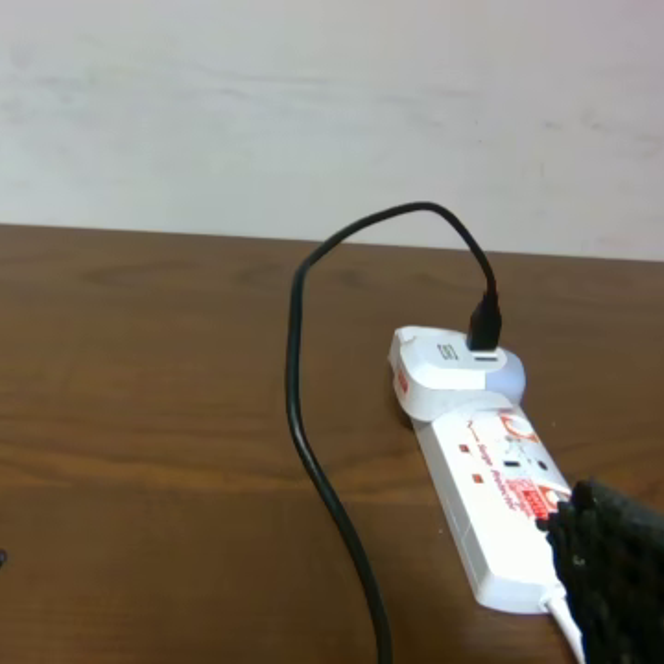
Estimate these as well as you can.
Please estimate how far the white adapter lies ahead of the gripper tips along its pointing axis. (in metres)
About 0.171 metres
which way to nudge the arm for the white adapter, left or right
Right
